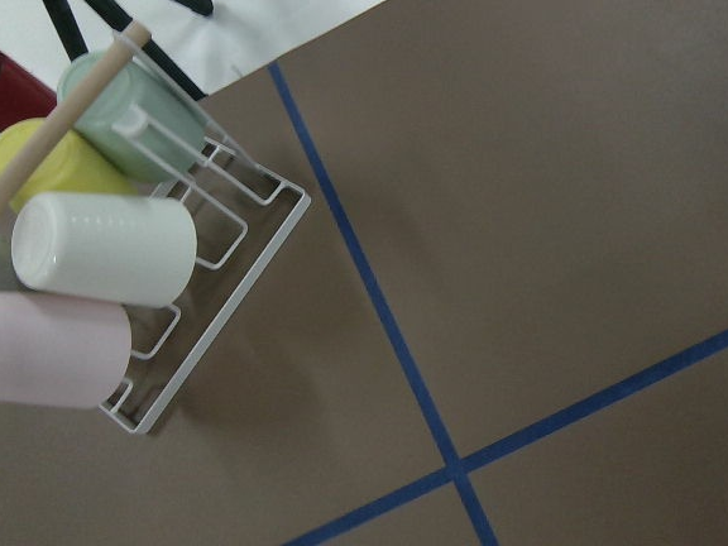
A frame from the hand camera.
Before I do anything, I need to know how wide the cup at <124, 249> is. It measures about 6.3 cm.
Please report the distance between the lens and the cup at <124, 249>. It's roughly 35.2 cm from the lens.
